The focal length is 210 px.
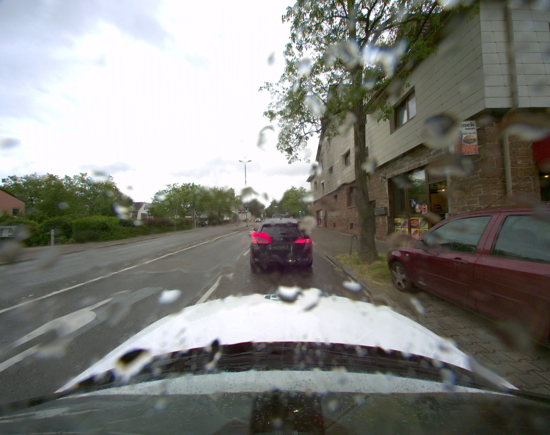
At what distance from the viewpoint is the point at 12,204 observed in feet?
111

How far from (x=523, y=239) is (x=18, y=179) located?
269 ft

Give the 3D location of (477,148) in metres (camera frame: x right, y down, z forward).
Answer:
(5.28, -1.78, 5.47)

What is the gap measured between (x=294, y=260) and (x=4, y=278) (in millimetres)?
8276

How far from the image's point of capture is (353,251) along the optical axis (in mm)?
7708

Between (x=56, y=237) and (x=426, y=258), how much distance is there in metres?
24.1

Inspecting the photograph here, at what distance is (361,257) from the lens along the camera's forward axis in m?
5.79

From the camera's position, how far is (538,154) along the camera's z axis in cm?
516

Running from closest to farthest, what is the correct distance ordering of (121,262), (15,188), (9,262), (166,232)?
1. (121,262)
2. (9,262)
3. (166,232)
4. (15,188)

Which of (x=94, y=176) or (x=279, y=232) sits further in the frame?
(x=94, y=176)

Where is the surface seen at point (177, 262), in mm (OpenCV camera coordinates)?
(-3511, 1575, 7149)

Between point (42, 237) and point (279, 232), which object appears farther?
point (42, 237)

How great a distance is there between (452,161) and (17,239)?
26948mm

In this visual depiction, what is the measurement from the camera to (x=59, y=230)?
16553mm

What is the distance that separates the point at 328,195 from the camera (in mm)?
20195

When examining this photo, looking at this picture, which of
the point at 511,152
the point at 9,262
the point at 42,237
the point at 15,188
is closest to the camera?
the point at 511,152

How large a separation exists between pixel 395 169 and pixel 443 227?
7030 mm

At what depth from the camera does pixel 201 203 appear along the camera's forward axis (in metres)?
57.0

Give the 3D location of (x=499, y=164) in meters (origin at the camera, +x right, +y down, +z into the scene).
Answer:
(5.62, -1.30, 5.25)

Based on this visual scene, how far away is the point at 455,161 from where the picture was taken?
6131mm

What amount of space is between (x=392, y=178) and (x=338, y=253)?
474 centimetres

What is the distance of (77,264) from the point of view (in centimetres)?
757

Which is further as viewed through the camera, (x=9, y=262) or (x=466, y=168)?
(x=9, y=262)
